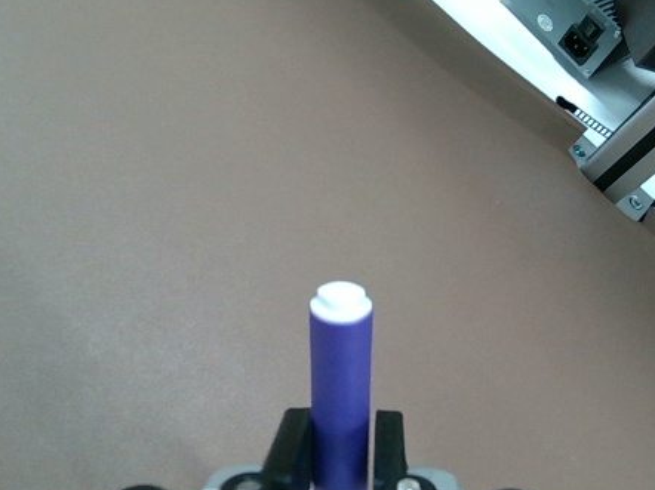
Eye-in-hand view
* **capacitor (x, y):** Not in frame.
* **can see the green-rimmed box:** 0.
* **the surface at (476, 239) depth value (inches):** 14.7
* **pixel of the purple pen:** (343, 356)
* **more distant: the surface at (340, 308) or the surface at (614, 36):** surface at (614, 36)
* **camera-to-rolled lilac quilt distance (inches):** Rolled lilac quilt not found.
